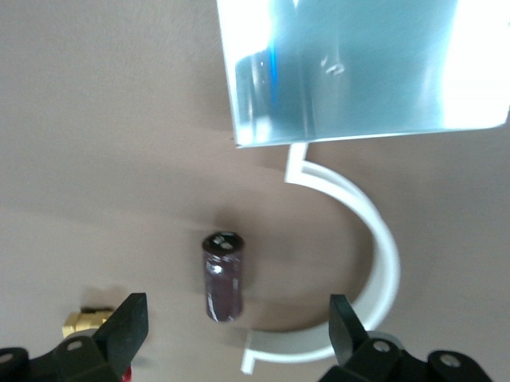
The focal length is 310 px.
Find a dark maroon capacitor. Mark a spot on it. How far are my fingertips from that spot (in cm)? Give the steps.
Where the fingertips would meet: at (238, 311), depth ≈ 16.4 cm
Dark maroon capacitor: at (223, 274), depth ≈ 21.5 cm
Forward = object depth - fingertip depth = 21.5 - 16.4 = 5.1 cm
Right of the fingertips ≈ -1.3 cm
Down from the fingertips ≈ -0.7 cm
Distance = √(forward² + right² + down²) = √(5.1² + (-1.3)² + (-0.7)²) = 5.3 cm
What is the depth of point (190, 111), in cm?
19.6
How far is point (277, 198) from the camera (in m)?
0.216
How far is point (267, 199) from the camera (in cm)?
21.7
